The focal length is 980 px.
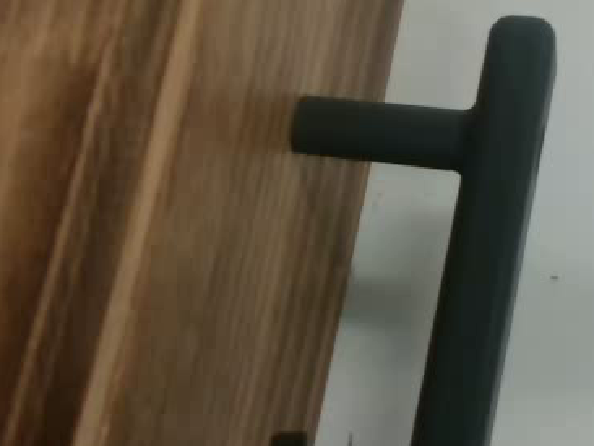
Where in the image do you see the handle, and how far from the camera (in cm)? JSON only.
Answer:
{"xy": [476, 334], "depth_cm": 19.8}

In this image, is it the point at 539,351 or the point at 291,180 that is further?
the point at 539,351

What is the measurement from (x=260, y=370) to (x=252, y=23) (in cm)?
7.9

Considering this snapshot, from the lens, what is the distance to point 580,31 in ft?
0.952

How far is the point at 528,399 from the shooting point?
26.5 cm

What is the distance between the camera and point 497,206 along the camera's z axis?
0.203m

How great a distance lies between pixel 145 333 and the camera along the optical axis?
0.168 m

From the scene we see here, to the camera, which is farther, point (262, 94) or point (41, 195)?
point (262, 94)

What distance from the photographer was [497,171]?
0.205 meters

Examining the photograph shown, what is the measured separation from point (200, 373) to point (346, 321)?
0.328 ft

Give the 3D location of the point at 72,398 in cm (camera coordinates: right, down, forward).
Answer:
(-3.4, 2.7, 15.3)

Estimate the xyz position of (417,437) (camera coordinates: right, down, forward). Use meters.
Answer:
(0.025, 0.044, 0.198)

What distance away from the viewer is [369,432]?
27.6cm

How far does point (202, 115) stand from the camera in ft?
0.584

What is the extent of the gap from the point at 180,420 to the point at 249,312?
34mm

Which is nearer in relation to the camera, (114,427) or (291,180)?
(114,427)

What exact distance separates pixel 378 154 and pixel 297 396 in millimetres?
73

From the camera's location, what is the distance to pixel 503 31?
218 millimetres
